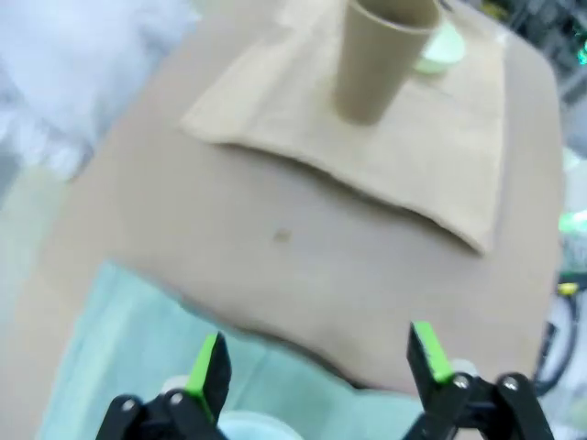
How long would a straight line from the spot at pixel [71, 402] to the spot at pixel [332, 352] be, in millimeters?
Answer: 278 millimeters.
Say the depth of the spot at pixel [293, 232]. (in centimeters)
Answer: 33.1 centimeters.
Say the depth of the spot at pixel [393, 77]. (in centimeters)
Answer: 27.0 centimeters.
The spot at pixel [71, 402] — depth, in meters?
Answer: 0.255 meters.
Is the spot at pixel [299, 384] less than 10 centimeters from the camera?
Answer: No.
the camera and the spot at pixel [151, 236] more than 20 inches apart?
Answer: No.
